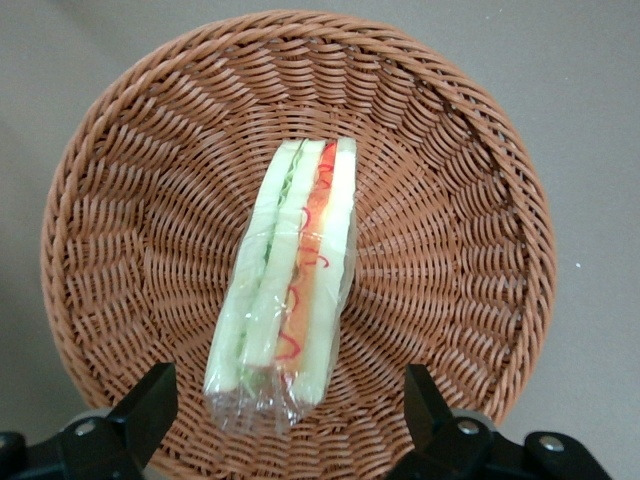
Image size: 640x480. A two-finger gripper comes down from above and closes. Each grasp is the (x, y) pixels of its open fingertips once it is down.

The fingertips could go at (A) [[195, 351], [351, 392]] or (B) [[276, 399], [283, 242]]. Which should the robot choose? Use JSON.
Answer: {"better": "A", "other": "slips"}

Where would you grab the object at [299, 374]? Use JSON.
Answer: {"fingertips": [[200, 307], [361, 338]]}

